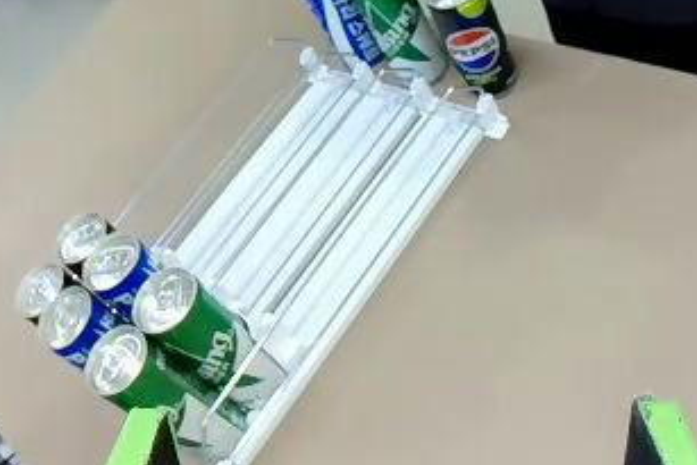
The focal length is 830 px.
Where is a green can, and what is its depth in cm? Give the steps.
Location: (205, 339)
Edges: (183, 368), (231, 313)
Apparent span = √((231 − 183)² + (368 − 313)²) = 73 px
Actual span ≈ 5.1 cm
Distance from the camera = focal length × actual span / apparent span = 830 × 5.1 / 73 = 58.0 cm
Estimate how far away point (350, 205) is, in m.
0.714
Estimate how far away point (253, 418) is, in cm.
60.6
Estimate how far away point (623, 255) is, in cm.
59.3
